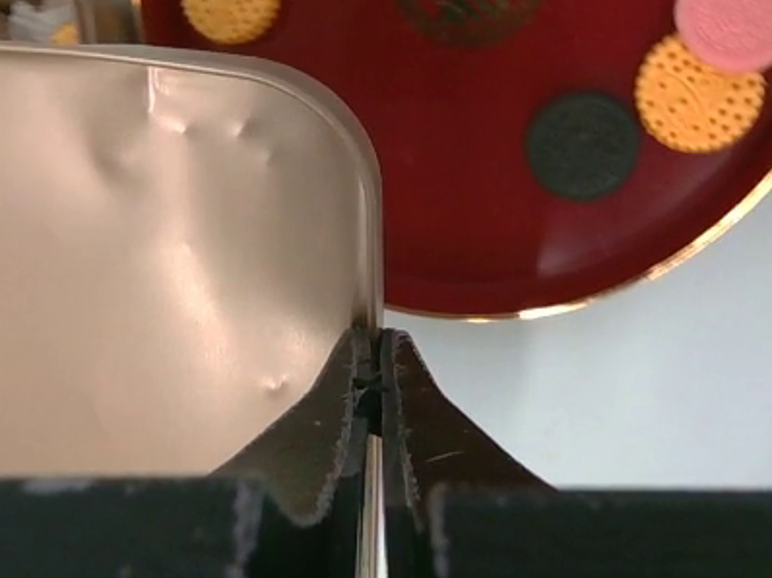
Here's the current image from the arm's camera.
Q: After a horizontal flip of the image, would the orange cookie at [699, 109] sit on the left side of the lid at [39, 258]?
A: Yes.
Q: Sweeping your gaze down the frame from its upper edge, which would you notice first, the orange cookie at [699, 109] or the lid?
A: The orange cookie.
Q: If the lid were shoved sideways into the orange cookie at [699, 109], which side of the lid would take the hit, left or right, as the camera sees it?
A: Right.
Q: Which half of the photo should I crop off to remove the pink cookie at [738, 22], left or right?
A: Right.
